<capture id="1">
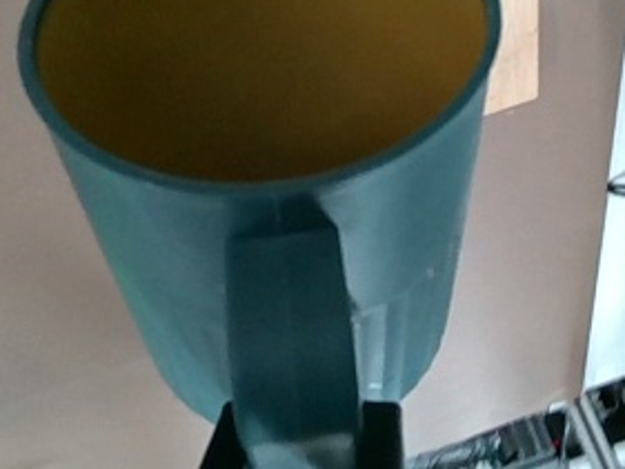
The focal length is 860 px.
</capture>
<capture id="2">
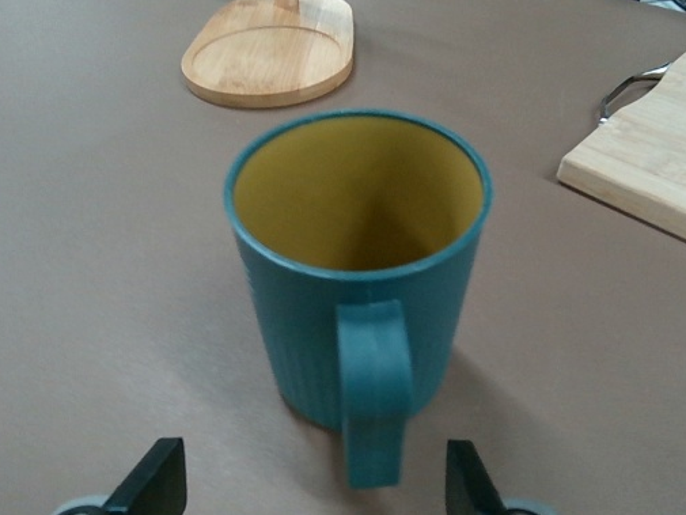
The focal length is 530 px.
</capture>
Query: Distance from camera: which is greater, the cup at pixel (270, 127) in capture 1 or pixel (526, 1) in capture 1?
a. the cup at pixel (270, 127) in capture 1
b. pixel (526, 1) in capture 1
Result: b
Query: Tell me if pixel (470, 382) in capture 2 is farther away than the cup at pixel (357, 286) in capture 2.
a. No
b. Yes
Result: b
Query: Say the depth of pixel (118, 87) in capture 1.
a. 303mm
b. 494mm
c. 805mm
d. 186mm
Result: d
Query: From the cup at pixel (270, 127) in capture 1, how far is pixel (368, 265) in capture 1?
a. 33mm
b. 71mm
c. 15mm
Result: b
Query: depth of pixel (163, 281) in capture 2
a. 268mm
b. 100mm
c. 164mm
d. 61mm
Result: a
